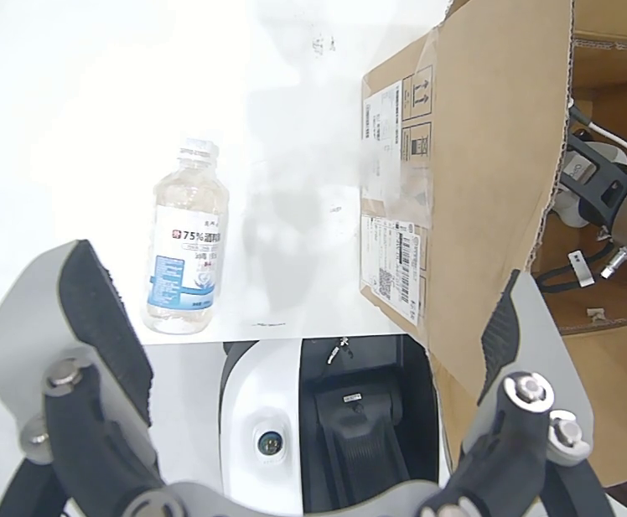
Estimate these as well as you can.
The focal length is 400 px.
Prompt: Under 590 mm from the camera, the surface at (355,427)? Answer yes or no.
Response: No.

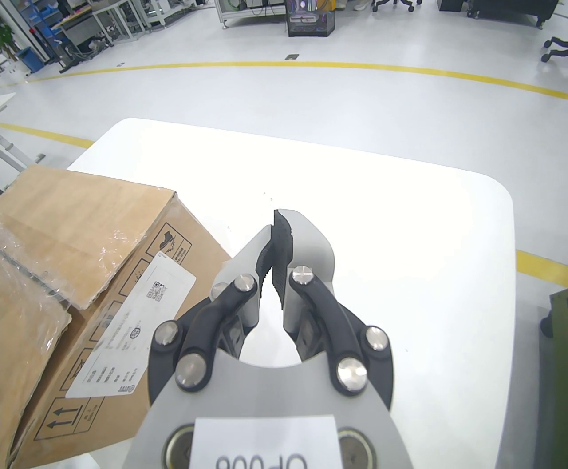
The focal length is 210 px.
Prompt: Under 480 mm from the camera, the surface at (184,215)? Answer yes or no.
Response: Yes.

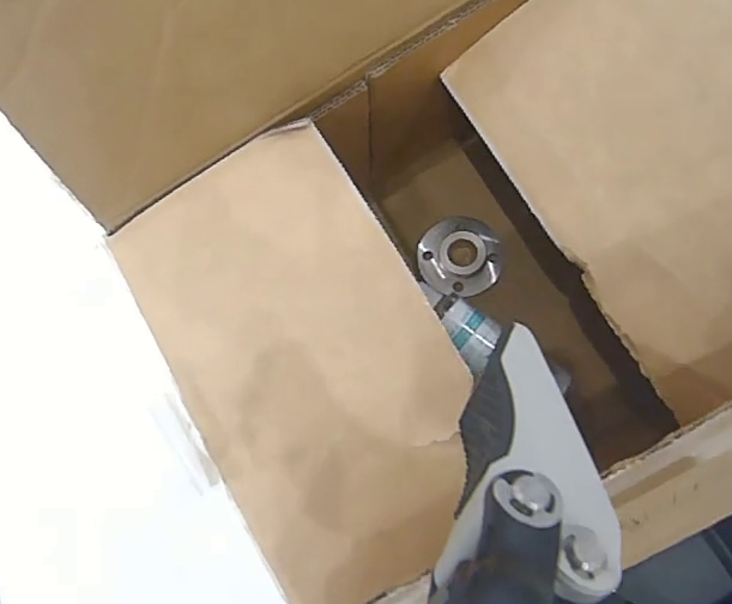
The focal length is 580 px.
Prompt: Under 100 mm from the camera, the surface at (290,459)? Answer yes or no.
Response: No.

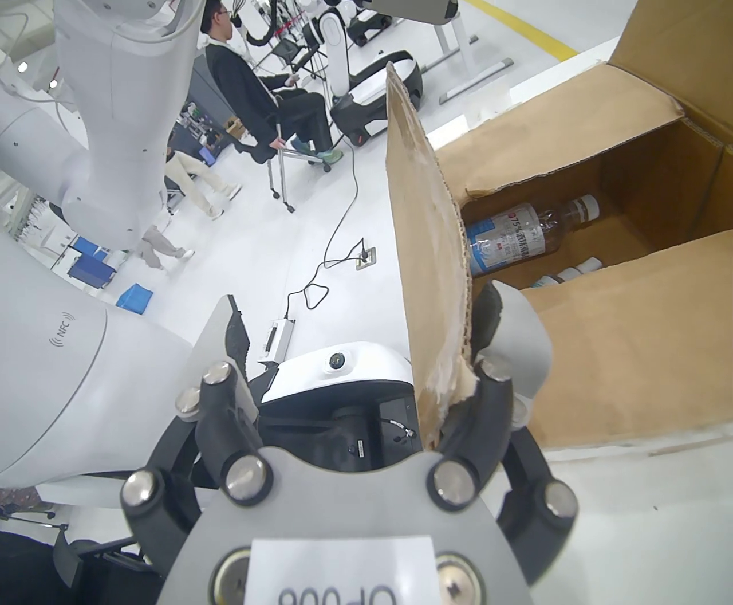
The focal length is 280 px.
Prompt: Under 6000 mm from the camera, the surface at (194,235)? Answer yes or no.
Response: Yes.

